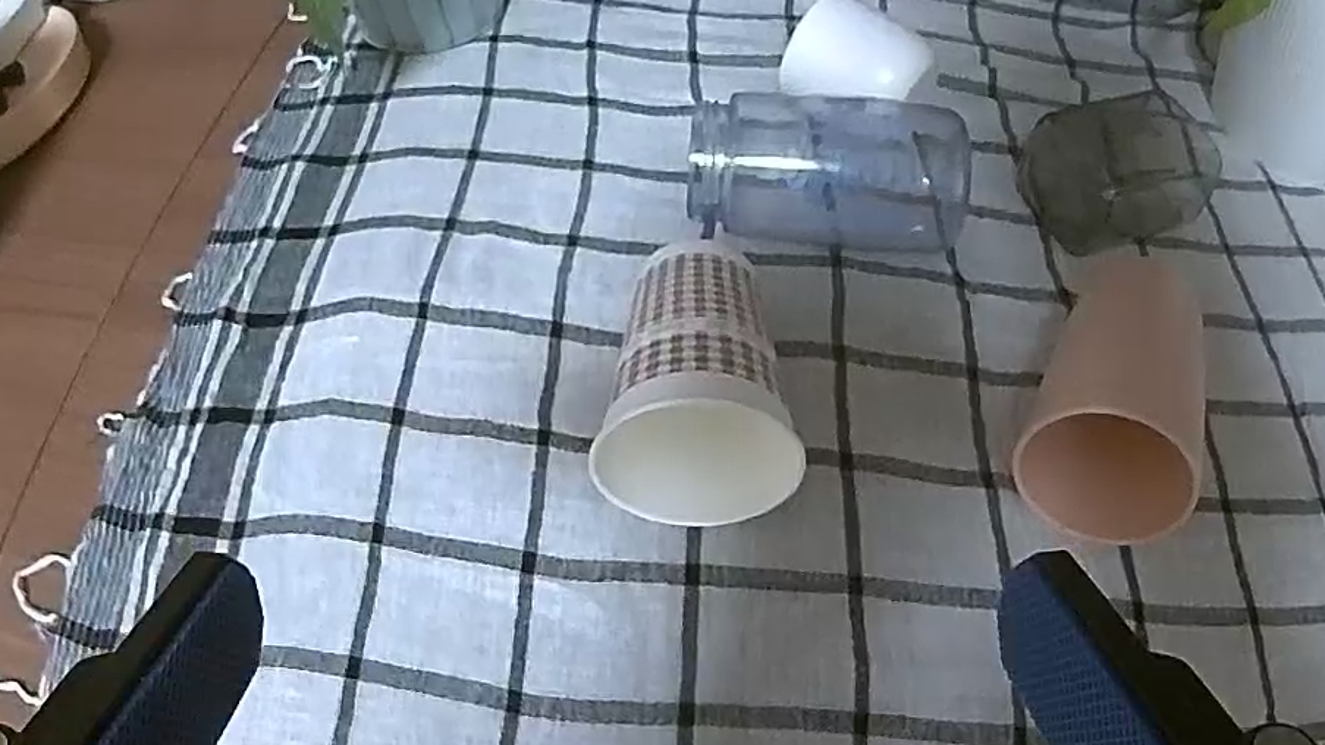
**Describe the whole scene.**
A white cloth with dark grid lines and a fringed edge is spread over a reddish-brown wooden surface. A checked cup, a pinkish cup, a white object, a clear bluish container and a dark see-through one lie on it. Two dark gripper fingers reach in from the bottom corners, and parts of pots show near the top.

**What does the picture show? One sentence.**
Several cups and a clear jar-like container lie on a checked cloth in front of a gripper.

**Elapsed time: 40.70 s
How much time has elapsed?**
40.70 seconds

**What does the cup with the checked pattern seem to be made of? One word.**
Paper

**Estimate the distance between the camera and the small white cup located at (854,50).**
42.5cm.

